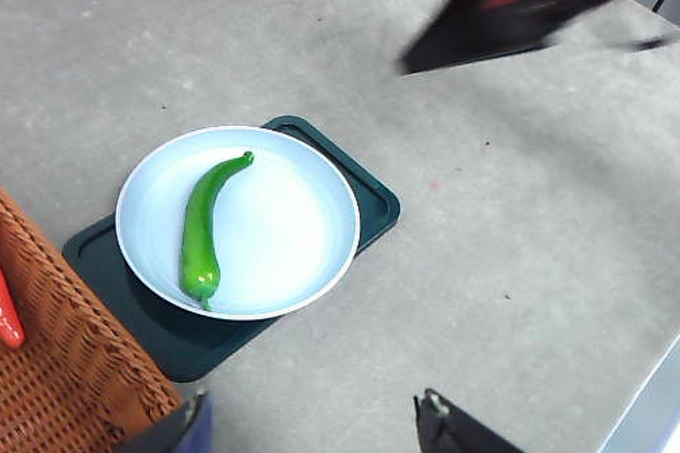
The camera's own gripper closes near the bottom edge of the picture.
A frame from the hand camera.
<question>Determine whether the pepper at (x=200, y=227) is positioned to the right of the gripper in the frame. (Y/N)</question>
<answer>N</answer>
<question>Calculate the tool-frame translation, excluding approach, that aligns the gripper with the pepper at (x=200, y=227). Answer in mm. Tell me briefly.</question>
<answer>The gripper should go 97 mm left and 60 mm down.</answer>
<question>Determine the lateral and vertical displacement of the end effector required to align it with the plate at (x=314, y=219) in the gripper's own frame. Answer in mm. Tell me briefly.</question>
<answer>The gripper should go 4 mm left and 65 mm down.</answer>
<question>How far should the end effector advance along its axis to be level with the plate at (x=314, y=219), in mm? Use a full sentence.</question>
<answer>The gripper's remaining advance to be level with the plate at (x=314, y=219) is 435 mm.</answer>
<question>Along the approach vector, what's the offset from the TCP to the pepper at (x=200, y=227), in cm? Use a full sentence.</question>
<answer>Ignoring sideways offset, the pepper at (x=200, y=227) is ahead of the fingertips along the gripper's pointing direction by 38.7 cm.</answer>
